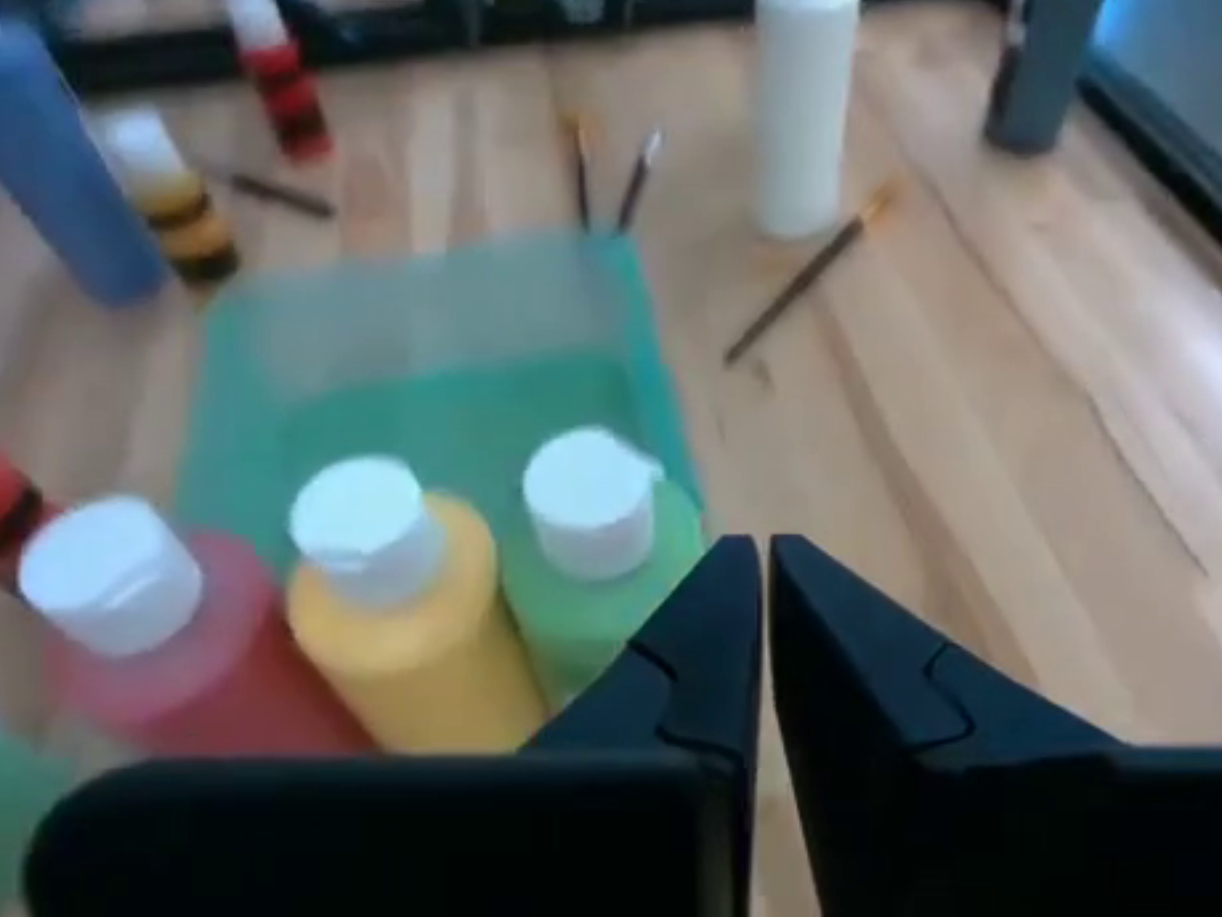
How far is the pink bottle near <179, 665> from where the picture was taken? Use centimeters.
18.6cm
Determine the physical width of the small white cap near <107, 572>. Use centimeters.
3.4cm
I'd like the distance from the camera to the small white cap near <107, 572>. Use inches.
6.8in
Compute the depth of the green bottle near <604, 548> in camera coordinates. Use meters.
0.190m
